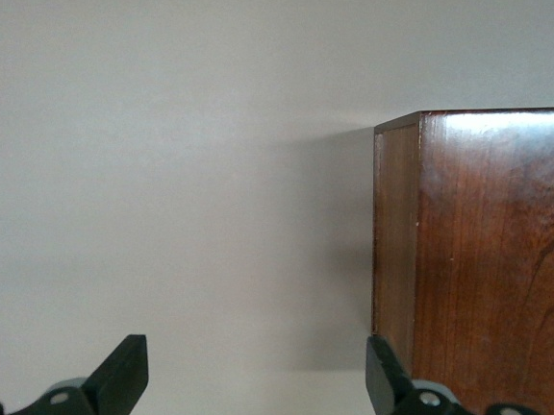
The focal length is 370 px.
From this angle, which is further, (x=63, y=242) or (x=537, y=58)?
(x=63, y=242)

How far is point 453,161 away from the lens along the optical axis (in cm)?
37.0

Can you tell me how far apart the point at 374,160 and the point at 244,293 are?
11.78 inches

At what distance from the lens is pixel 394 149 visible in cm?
46.8

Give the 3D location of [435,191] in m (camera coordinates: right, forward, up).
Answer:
(0.160, 0.374, 0.016)

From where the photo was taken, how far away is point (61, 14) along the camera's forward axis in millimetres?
568

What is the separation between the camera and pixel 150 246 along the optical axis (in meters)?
0.612

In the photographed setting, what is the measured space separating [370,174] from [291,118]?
0.492 ft

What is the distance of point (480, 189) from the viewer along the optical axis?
37.1 centimetres

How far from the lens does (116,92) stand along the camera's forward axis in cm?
58.1

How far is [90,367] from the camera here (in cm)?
64.6

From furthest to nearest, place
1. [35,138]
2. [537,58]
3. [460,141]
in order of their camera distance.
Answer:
[35,138]
[537,58]
[460,141]

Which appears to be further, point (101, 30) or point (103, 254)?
point (103, 254)

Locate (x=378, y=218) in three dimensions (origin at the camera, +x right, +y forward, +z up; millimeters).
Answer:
(153, 560, -17)

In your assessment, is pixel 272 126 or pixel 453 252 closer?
pixel 453 252

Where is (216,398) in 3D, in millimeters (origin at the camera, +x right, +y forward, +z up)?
(-106, 646, -336)

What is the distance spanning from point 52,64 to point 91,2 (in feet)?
0.369

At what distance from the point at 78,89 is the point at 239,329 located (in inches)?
18.25

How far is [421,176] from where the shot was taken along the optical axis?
1.225 ft

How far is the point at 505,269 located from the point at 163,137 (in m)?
0.495

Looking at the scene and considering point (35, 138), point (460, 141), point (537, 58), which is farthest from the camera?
point (35, 138)

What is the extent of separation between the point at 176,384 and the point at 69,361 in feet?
0.630

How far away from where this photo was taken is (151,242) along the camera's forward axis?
0.612 meters
